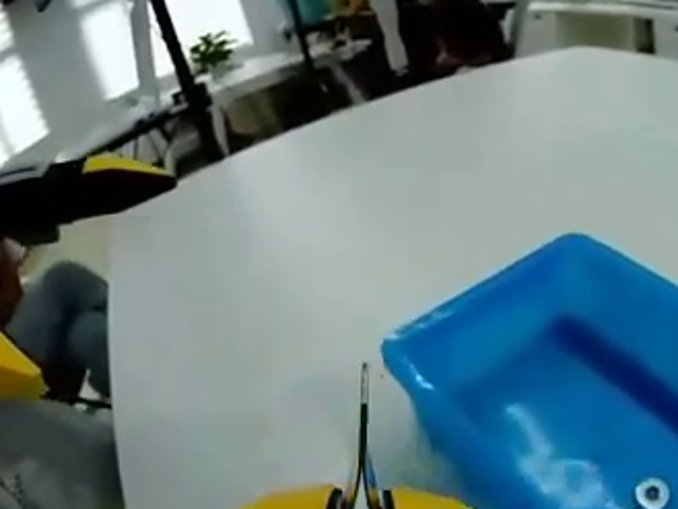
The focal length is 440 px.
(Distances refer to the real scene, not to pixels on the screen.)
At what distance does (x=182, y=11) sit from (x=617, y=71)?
155.22 inches

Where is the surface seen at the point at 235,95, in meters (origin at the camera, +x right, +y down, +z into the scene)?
(-0.487, -0.749, 1.915)

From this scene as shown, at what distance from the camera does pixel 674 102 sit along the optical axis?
481 millimetres

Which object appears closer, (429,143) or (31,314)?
(429,143)

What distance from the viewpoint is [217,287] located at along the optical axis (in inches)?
13.93

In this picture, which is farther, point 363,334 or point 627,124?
point 627,124

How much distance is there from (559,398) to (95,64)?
432.0 centimetres

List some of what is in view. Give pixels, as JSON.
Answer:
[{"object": "tweezers", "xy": [361, 439]}]

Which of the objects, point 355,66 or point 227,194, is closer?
point 227,194

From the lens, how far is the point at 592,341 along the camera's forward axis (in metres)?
0.197

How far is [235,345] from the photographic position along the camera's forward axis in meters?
0.284

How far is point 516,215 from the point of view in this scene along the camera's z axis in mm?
328

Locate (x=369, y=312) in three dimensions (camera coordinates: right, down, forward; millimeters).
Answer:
(20, 37, 277)

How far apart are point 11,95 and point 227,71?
2282 millimetres

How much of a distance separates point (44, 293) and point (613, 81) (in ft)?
3.872

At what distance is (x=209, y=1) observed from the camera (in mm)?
3519

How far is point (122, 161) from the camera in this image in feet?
0.642

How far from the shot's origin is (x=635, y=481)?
0.131m
